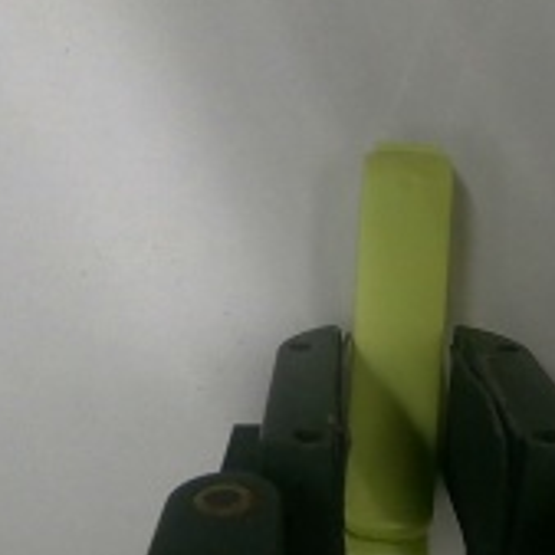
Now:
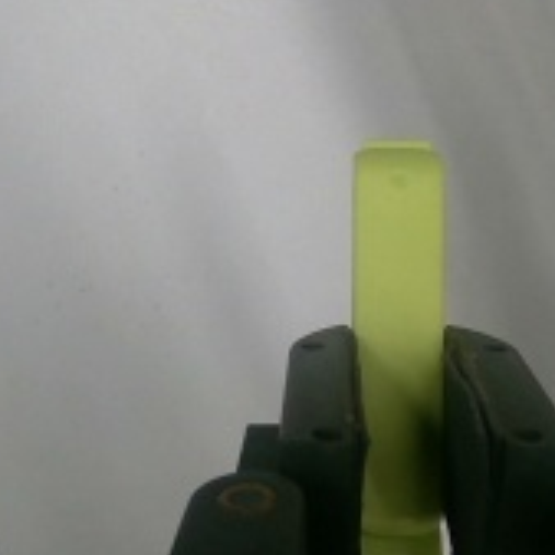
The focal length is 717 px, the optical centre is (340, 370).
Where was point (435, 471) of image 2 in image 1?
on the gripper
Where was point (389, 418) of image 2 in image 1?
moved
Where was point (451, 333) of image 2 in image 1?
on the gripper
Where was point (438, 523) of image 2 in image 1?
on the gripper
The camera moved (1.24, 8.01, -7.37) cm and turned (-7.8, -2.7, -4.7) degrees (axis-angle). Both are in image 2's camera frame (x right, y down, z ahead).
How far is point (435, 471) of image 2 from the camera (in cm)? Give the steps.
Match in image 1: it moves with the camera, so can't triangulate
Estimated depth ≈ 9.2 cm
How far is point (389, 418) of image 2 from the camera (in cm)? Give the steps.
Match in image 1: it moved, so can't triangulate
Estimated depth ≈ 9.1 cm
